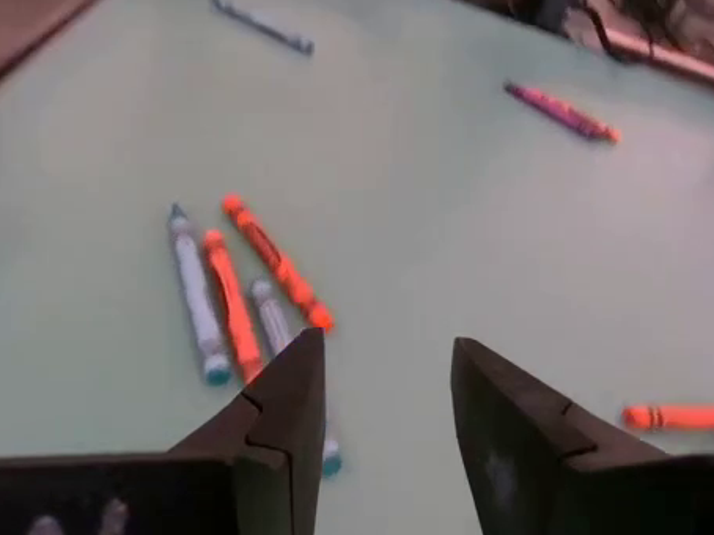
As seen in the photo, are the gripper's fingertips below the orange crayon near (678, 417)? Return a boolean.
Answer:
False.
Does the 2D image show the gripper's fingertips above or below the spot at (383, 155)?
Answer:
Below.
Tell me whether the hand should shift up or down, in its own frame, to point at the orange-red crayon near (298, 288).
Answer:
Down.
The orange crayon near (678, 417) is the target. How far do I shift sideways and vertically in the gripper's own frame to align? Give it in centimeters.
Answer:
Right 13.8 centimeters and down 8.4 centimeters.
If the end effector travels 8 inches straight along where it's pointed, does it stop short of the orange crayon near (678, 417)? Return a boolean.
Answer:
False
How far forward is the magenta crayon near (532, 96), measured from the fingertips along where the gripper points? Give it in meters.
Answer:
0.348 meters.
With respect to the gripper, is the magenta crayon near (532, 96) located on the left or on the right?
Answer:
Right.
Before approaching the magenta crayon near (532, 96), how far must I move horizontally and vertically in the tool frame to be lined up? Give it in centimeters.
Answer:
Right 14.3 centimeters and up 4.5 centimeters.
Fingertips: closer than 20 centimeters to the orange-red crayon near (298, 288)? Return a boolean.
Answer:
True
